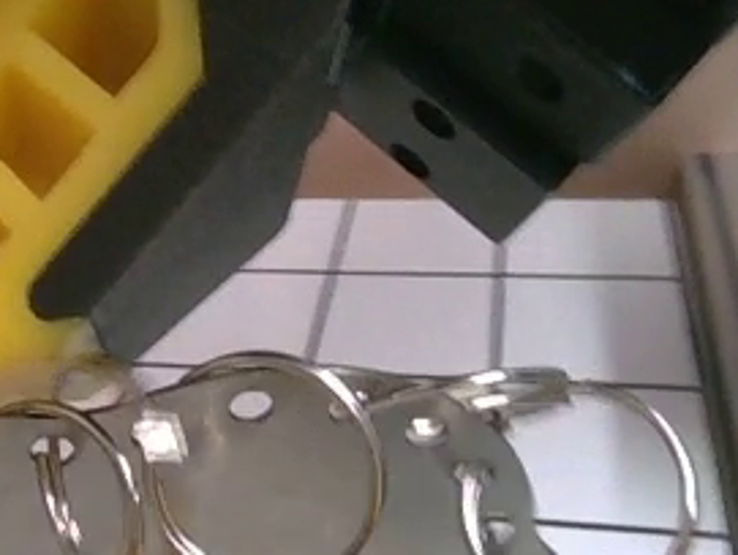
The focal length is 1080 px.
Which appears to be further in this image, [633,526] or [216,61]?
[633,526]

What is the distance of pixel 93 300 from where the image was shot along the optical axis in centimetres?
9.1

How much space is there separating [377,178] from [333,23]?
27.84 inches

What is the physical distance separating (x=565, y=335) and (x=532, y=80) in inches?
19.88

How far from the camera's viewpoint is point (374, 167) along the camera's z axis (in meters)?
0.794

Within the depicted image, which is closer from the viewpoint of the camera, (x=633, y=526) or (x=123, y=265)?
(x=123, y=265)

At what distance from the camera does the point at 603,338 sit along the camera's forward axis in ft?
2.007

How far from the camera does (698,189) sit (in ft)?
2.413

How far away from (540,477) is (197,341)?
0.214m

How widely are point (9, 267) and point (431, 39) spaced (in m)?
0.059

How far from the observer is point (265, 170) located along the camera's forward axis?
10.6 cm

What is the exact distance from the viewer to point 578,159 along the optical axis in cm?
12.8

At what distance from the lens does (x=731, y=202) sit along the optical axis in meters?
0.720

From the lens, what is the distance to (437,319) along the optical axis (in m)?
0.634

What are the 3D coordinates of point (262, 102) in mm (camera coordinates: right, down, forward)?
(-9, -14, 89)

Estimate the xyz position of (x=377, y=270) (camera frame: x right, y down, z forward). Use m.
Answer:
(0.003, -0.004, 0.678)

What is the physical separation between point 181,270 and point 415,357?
503 mm

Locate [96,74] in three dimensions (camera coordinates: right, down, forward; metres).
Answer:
(-0.025, -0.019, 0.097)

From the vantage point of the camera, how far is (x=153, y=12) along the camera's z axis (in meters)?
0.091

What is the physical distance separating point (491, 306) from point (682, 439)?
0.140 m
